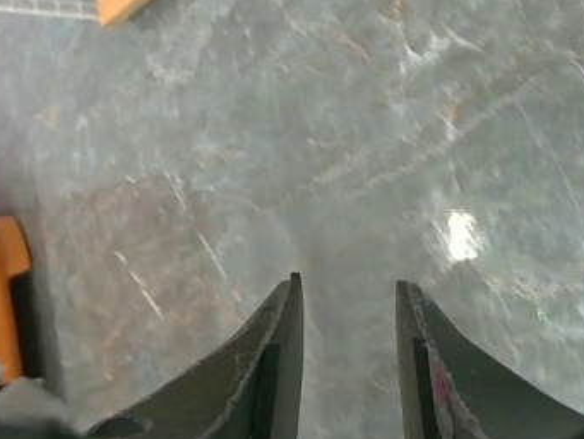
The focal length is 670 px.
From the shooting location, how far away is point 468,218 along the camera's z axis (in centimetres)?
23.0

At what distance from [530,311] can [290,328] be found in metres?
0.126

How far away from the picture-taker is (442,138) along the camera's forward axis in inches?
9.22

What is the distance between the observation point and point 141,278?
0.437 m

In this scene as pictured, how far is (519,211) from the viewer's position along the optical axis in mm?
213

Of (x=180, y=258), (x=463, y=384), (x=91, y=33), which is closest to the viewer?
(x=463, y=384)

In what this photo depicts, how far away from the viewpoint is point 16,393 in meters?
0.236

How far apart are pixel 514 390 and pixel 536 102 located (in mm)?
141

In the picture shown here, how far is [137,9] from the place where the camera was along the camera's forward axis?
1.256ft

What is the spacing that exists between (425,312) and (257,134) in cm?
21.3

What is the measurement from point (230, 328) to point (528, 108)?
21.0cm

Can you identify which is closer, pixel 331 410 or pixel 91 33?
pixel 331 410

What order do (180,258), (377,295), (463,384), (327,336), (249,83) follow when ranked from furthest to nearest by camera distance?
(180,258) → (249,83) → (327,336) → (377,295) → (463,384)

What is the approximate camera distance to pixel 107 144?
0.452 m

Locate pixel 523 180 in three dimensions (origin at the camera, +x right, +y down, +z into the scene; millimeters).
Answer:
(75, -12, 211)

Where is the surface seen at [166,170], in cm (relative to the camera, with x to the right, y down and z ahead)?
(-7.1, -2.8, 39.4)

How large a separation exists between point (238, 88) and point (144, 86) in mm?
96

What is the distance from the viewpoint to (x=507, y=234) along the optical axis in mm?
218

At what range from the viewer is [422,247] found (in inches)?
9.77

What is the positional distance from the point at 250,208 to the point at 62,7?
0.821 feet

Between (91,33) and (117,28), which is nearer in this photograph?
(117,28)

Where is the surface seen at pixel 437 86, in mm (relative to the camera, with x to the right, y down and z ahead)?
(52, -47, 233)

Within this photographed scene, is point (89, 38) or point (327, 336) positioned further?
point (89, 38)
